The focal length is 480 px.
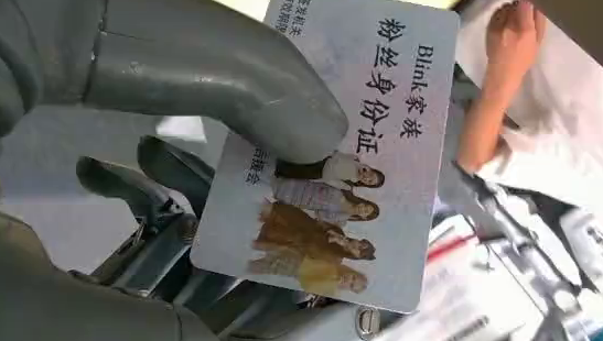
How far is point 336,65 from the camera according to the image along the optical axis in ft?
0.417

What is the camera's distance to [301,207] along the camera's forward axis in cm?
12.0

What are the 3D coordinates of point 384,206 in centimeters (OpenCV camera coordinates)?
(2.1, 0.9, 12.0)

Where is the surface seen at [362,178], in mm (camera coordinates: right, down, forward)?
(16, 2, 121)

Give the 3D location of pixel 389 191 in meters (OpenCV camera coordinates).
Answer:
(0.023, 0.005, 0.120)

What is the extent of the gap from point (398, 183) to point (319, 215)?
0.022 metres

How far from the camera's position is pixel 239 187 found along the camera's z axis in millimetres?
121

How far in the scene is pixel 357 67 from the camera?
127mm

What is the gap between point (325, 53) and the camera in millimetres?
128

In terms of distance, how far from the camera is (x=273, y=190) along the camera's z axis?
12.1cm

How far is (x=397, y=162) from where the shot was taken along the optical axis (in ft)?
0.399

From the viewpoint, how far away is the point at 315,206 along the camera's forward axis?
120mm

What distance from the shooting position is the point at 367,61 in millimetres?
127
